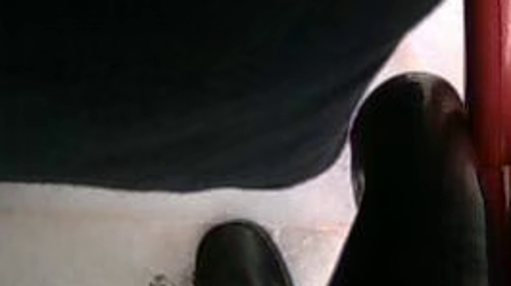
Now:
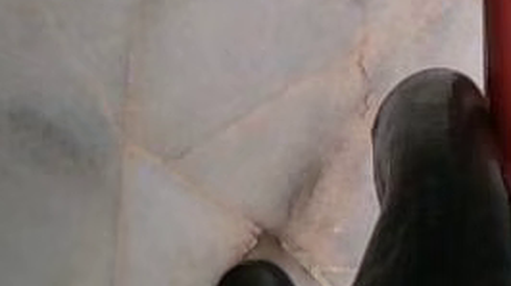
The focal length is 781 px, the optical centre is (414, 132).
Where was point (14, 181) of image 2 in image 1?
out of view
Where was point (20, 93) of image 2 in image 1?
out of view
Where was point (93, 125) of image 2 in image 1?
out of view
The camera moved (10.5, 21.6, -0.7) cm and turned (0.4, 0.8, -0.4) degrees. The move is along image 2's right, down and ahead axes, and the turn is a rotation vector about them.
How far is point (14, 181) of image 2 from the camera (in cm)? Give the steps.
In image 1: out of view, so can't triangulate
Depth ≈ 61.8 cm
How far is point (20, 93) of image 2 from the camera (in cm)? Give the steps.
In image 1: out of view, so can't triangulate
Depth ≈ 62.1 cm
